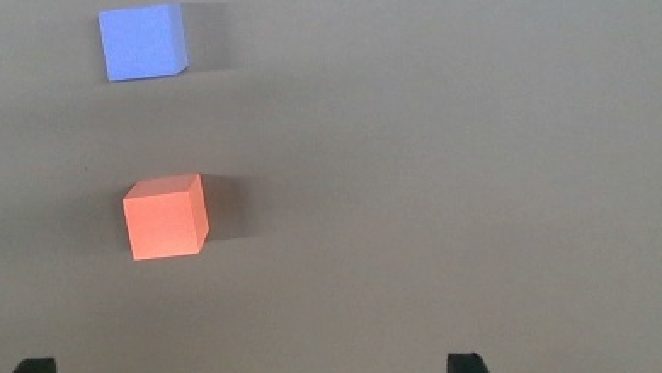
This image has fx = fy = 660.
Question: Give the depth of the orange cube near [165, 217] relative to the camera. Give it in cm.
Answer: 59.4

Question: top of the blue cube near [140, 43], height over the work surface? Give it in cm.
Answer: 6.2

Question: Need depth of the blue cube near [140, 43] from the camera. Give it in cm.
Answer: 55.7

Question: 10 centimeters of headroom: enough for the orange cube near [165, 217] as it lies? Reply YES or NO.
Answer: YES

